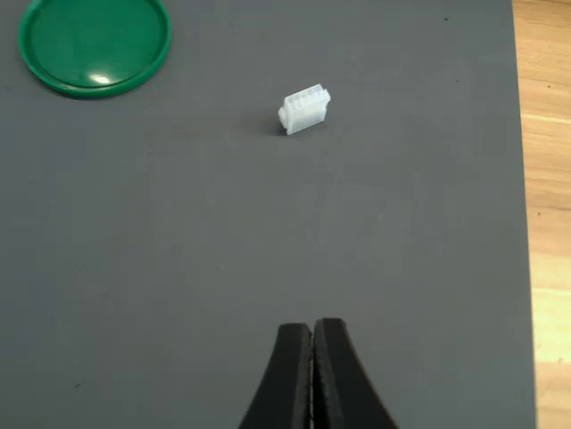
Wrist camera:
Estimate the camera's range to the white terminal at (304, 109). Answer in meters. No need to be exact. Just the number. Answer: 0.31
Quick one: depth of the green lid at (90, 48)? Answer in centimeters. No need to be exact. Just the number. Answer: 34
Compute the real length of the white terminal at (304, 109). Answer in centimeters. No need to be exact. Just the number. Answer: 3
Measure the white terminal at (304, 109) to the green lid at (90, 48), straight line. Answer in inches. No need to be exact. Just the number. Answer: 5
